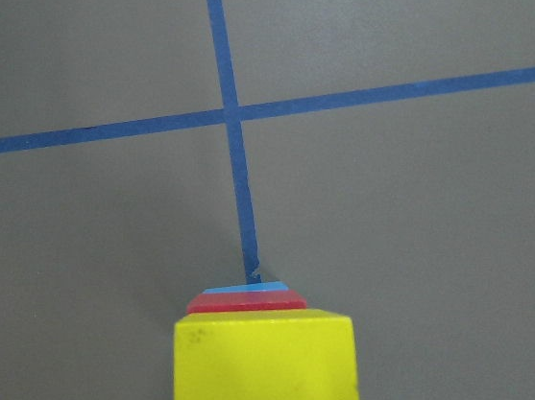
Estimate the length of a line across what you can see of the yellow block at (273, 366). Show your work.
Actual size ~ 5.6 cm
Opposite edges: (175, 366), (355, 366)
Size in the image = 355 - 175 = 180 px
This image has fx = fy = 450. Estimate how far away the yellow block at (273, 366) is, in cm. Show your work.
Depth = focal length * actual size / size in the image = 450 * 5.6 / 180 = 14.0 cm
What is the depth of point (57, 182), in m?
0.29
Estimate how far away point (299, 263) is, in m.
0.28
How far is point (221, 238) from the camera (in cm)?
28.4
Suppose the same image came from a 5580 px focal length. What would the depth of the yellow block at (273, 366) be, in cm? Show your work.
Depth = focal length * actual size / size in the image = 5580 * 5.6 / 180 = 173.6 cm
